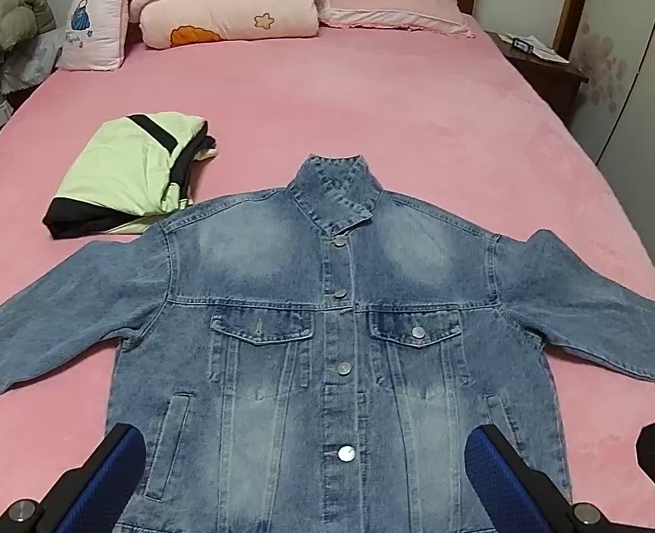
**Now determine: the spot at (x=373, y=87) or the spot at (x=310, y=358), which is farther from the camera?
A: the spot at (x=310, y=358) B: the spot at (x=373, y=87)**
B: the spot at (x=373, y=87)

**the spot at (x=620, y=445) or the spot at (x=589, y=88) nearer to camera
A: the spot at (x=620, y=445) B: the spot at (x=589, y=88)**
A: the spot at (x=620, y=445)

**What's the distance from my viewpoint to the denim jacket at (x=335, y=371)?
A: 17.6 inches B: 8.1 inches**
A: 17.6 inches

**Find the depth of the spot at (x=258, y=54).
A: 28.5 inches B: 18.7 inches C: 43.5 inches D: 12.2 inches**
C: 43.5 inches

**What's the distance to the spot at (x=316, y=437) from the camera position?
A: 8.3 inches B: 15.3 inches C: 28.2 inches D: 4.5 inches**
B: 15.3 inches

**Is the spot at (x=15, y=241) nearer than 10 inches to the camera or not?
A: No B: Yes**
A: No

